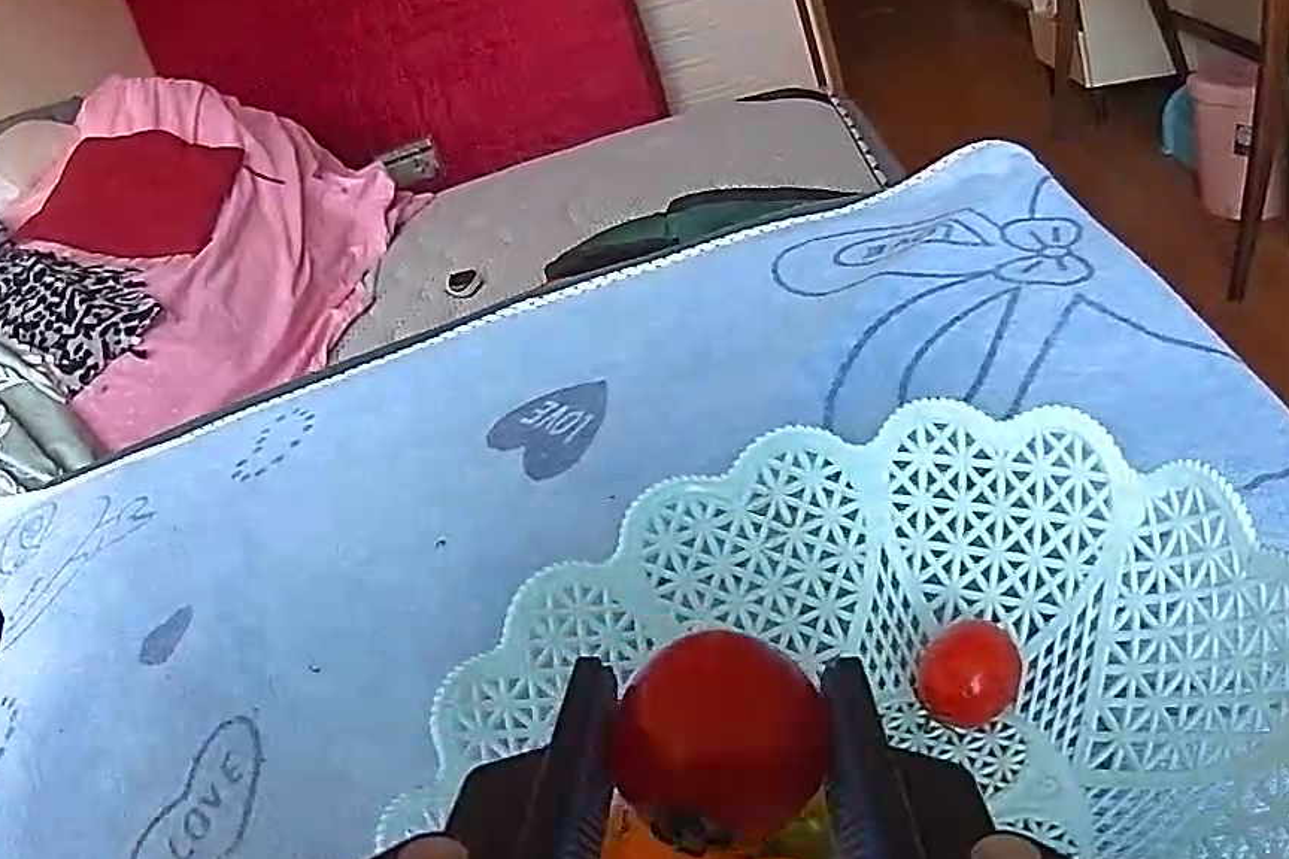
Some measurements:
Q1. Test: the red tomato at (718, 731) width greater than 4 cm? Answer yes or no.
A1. no

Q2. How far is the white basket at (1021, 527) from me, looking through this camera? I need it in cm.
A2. Maybe 23.5 cm.

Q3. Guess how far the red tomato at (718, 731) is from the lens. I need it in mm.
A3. I'd estimate 110 mm.

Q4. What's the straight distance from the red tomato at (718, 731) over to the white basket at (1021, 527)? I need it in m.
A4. Estimated: 0.151 m.

